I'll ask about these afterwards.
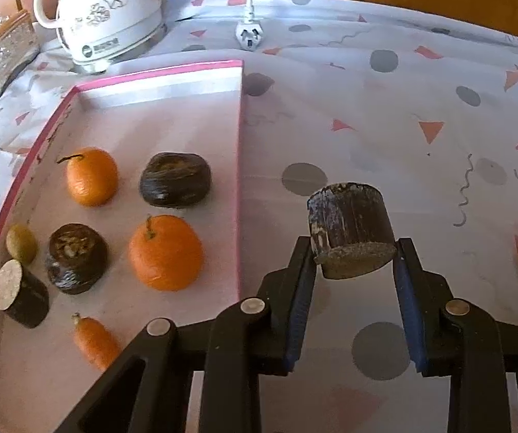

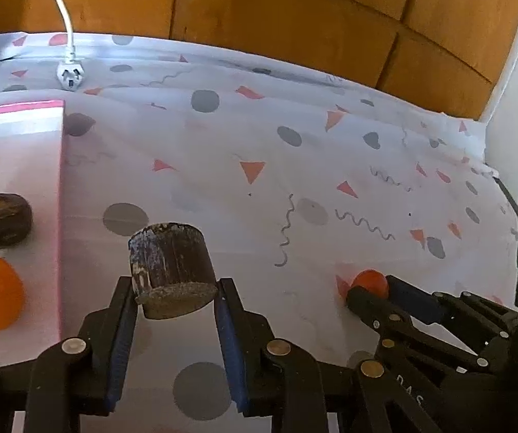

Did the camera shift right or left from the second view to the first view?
left

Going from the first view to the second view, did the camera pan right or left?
right

